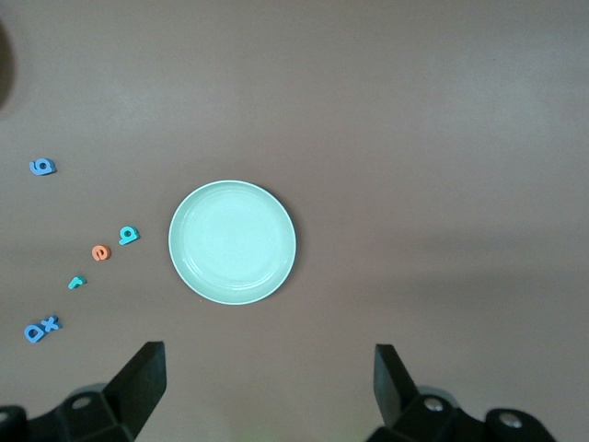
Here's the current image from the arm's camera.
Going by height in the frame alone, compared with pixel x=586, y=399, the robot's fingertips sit higher.
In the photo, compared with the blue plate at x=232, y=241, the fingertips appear lower.
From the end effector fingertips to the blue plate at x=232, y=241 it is 422 mm.
